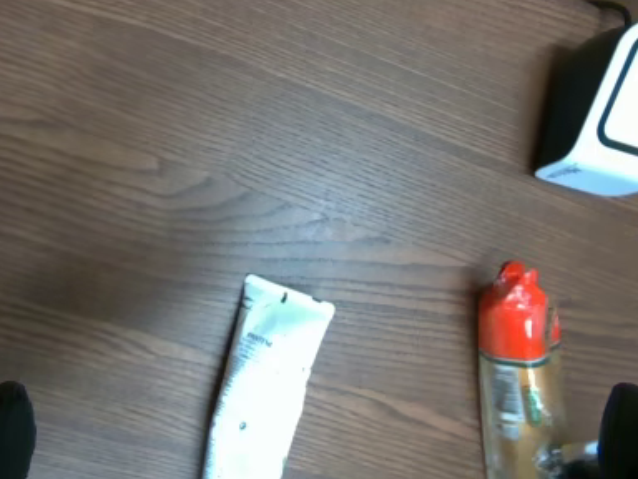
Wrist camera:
How far past the fingertips, in the pointing direction, is the tube at column 281, row 326? Answer in cm. -> Still 24.7cm.
How far to the left or right of where the gripper is pointing is the tube at column 281, row 326? Answer in cm. -> About 2.0cm to the left, I think.
